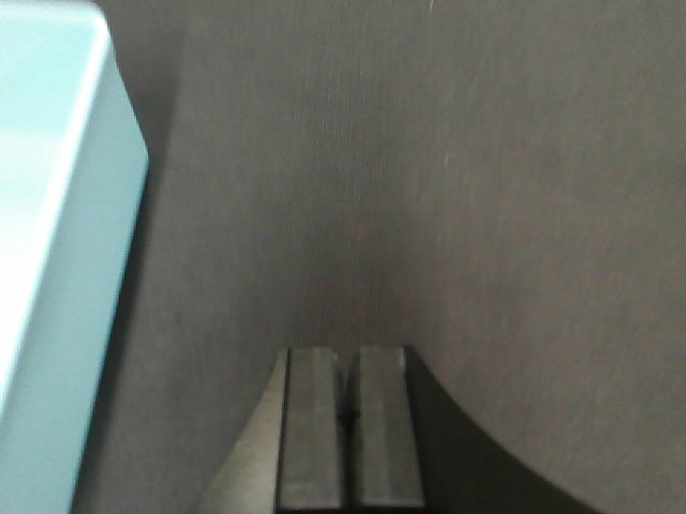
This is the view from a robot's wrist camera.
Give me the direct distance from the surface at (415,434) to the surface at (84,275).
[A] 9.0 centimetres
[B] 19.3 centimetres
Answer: B
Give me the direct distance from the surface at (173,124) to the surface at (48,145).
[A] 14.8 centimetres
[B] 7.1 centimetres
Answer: B
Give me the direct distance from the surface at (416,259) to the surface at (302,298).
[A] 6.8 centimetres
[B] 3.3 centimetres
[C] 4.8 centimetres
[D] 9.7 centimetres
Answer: A
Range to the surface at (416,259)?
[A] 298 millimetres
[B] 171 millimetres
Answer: A
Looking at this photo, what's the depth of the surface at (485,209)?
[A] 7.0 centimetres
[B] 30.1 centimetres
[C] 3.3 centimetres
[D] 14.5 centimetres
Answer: B
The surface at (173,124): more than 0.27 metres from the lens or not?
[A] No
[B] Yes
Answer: B
